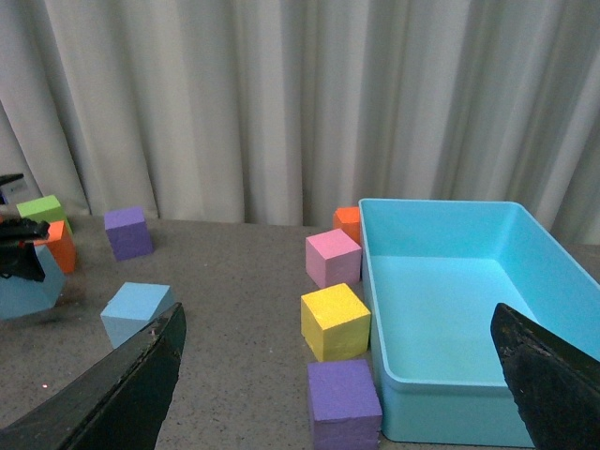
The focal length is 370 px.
Q1. Quick sanity check: is the purple cube at pixel (344, 408) closer than 200 mm to the end effector tips?
A1. No.

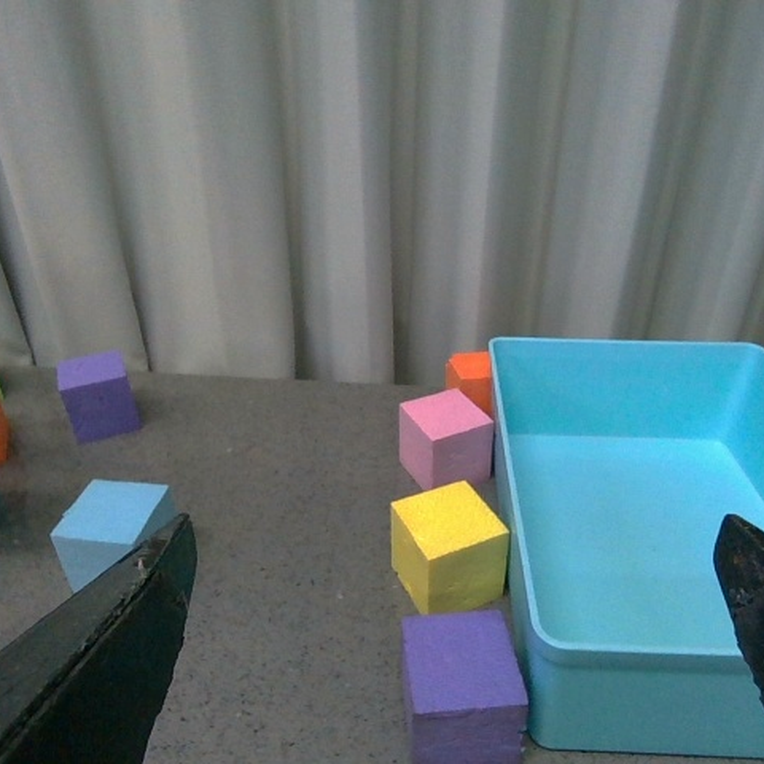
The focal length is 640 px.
Q2. Quick sanity check: is the purple cube at pixel (465, 699) closer than 500 mm to the end effector tips?
A2. Yes.

